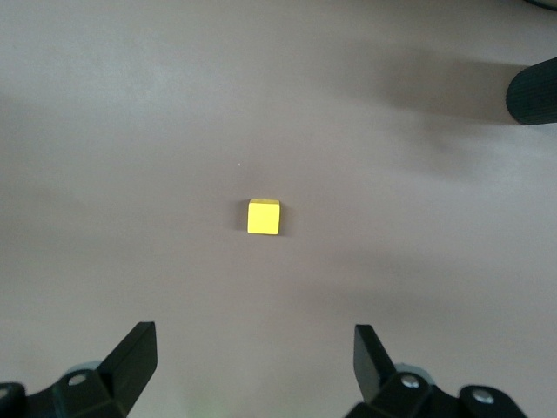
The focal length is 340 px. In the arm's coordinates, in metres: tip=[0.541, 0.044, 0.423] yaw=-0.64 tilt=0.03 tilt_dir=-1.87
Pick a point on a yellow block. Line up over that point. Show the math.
Yellow block: at (264, 211)
Where the gripper would land: (269, 214)
Gap right in the image ≈ -0.008 m
Gap up in the image ≈ 0.005 m
Image right, in the arm's axes = (cos(yaw), sin(yaw)) = (cos(-0.64), sin(-0.64)) = (0.802, -0.597)
Image up, in the arm's axes = (-sin(yaw), cos(yaw)) = (0.597, 0.802)
Move = gap right * image right + gap up * image up = -0.008 * (0.802, -0.597) + 0.005 * (0.597, 0.802) = (-0.003, 0.009) m
Goal = tip + move = (0.541, 0.044) + (-0.003, 0.009) = (0.538, 0.053) m
Length of the move = sqrt((-0.003)^2 + 0.009^2) = 0.009 m
Lined up before the move (within 0.02 m)? 0.009 < 0.02, so yes
